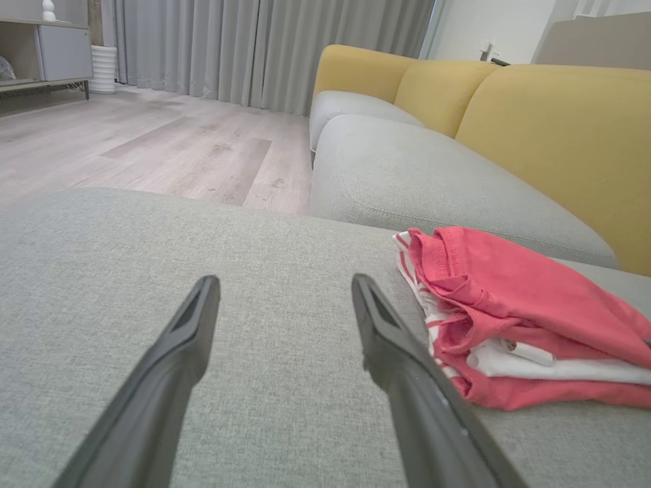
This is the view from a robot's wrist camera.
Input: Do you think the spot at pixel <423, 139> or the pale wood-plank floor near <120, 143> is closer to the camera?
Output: spot at pixel <423, 139>
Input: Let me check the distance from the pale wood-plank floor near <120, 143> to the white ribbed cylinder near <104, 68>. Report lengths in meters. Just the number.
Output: 1.45
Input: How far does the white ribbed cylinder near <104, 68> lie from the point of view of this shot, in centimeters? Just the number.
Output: 247
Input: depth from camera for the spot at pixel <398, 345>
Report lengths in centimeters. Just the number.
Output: 8
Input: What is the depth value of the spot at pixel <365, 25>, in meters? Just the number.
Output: 3.14
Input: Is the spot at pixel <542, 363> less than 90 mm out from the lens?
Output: no
